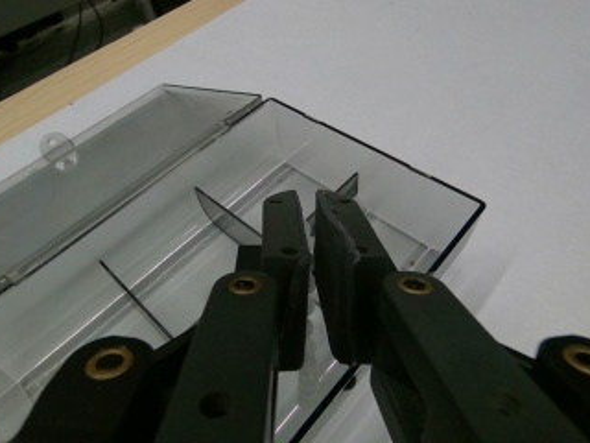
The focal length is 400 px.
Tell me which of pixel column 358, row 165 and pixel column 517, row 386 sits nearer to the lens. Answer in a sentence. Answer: Of pixel column 358, row 165 and pixel column 517, row 386, the one in front from the camera's view is pixel column 517, row 386.
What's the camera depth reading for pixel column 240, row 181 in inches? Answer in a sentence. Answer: The camera is separated from pixel column 240, row 181 by 9.3 in.
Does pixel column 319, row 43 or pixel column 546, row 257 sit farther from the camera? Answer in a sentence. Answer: As for pixel column 319, row 43 and pixel column 546, row 257, the farther away is pixel column 319, row 43.
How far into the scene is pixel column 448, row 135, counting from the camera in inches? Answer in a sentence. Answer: Relative to the camera, pixel column 448, row 135 sits at a depth of 9.9 in.
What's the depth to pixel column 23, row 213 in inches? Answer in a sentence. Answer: The estimated depth of pixel column 23, row 213 from the camera is 9.2 in.
